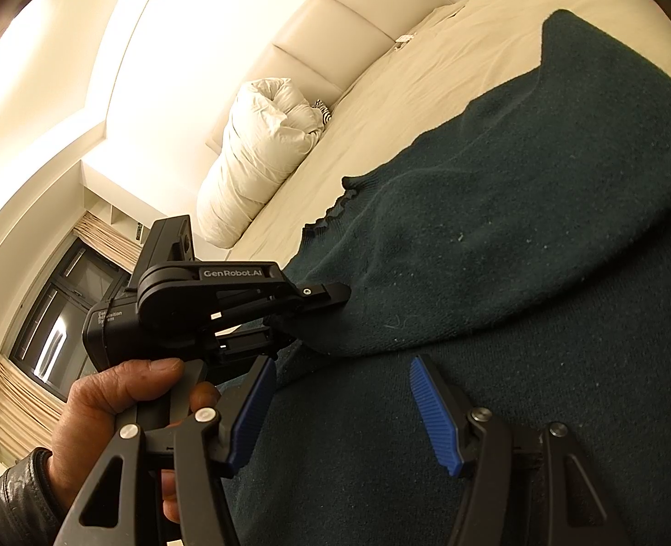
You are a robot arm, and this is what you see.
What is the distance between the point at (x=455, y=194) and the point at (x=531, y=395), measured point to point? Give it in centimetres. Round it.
about 10 centimetres
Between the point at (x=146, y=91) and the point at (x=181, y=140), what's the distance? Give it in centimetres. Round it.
about 56 centimetres
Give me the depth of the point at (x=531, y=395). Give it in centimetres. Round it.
about 7 centimetres
